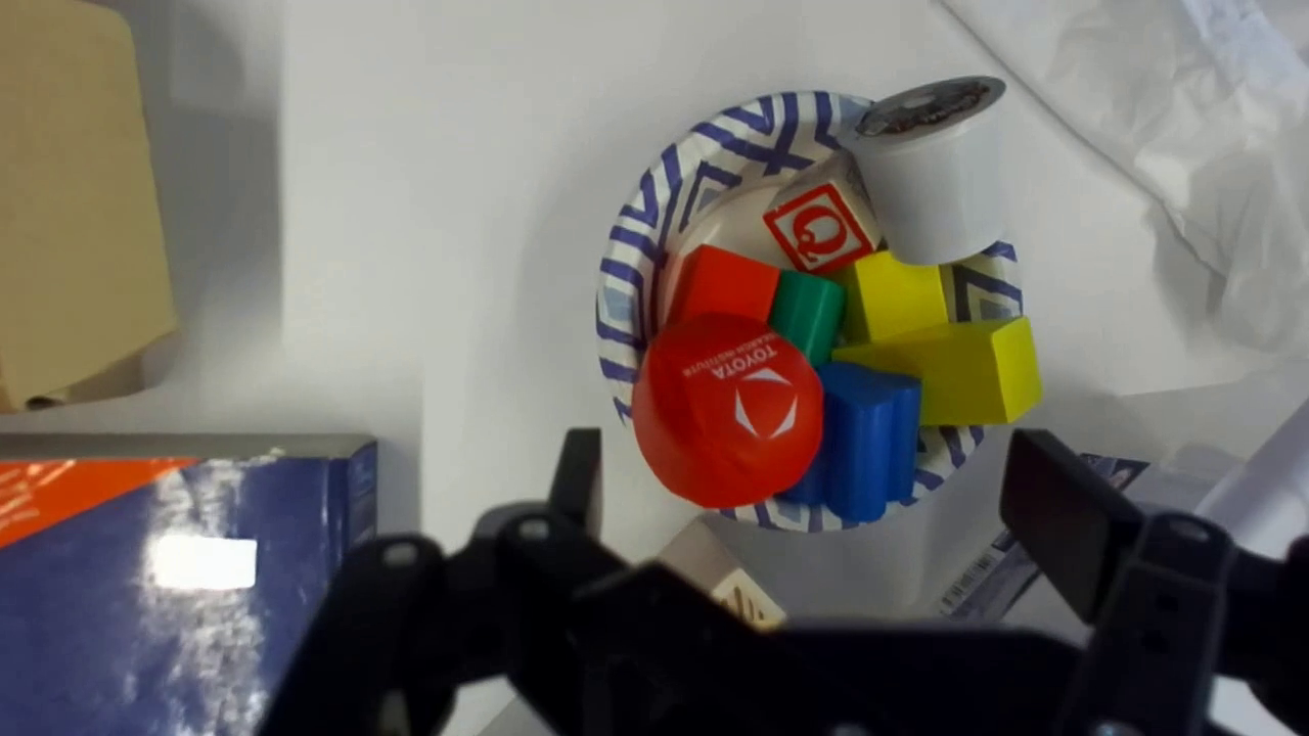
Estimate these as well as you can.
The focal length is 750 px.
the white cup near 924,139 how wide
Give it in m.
0.041 metres

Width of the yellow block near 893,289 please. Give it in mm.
33 millimetres

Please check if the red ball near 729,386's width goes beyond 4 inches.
no

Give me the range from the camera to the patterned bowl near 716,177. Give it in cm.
26.1 centimetres

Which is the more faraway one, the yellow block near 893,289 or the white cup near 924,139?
the yellow block

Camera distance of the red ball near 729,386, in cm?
21.3 centimetres

